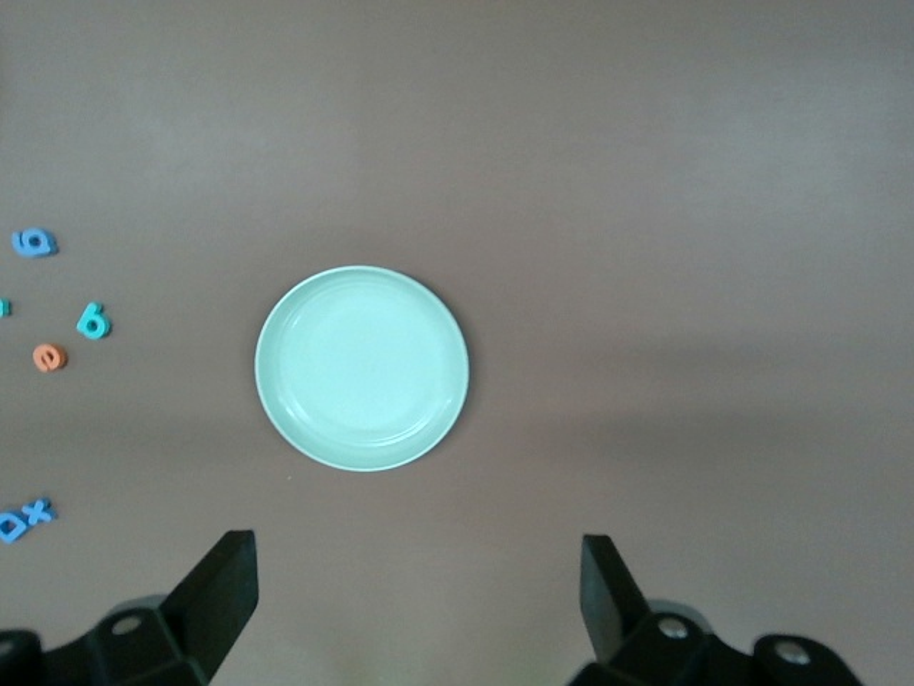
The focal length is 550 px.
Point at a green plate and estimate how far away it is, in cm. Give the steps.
Position in the image: (362, 366)
Edges: (254, 369), (469, 369)
Apparent size = 469 − 254 = 215 px
Actual size ≈ 20.1 cm
Depth = focal length × actual size ÷ apparent size = 550 × 20.1 ÷ 215 = 51.4 cm
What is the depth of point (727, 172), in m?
0.502
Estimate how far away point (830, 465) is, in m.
0.565
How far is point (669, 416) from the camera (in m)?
0.553
